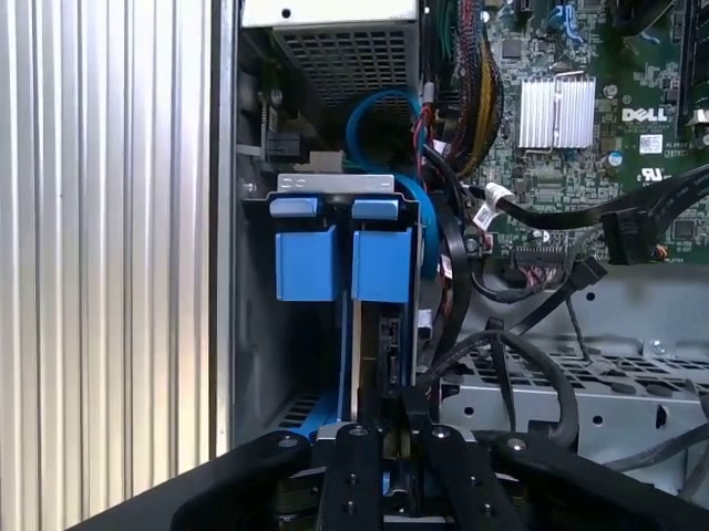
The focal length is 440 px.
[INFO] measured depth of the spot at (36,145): 0.349 meters
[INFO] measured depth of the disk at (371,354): 0.171 meters
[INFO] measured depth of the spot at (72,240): 0.348 meters
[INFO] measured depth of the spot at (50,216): 0.350 meters
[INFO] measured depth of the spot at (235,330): 0.170 meters
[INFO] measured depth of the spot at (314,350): 0.288 meters
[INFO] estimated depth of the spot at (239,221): 0.166 meters
